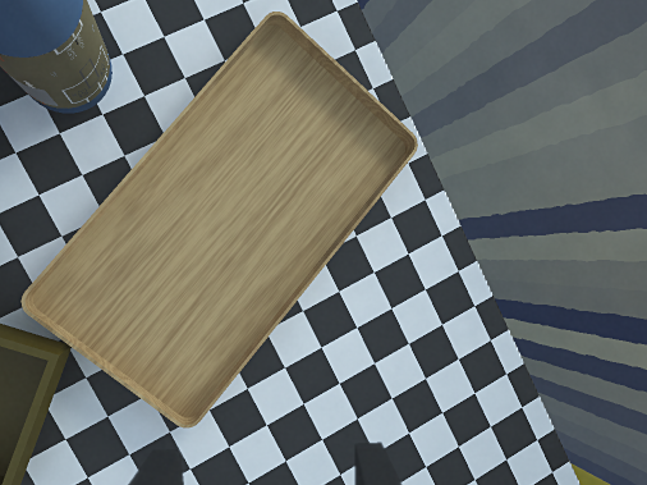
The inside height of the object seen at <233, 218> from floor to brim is 2.1 centimeters.
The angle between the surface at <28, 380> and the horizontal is 0°.
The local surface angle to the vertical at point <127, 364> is 89°.
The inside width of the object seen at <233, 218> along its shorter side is 15.7 centimeters.
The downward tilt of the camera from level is 76°.
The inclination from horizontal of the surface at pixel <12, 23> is 63°.
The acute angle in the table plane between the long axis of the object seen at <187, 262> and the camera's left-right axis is 50°.
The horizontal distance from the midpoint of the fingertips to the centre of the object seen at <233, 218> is 8.7 centimeters.
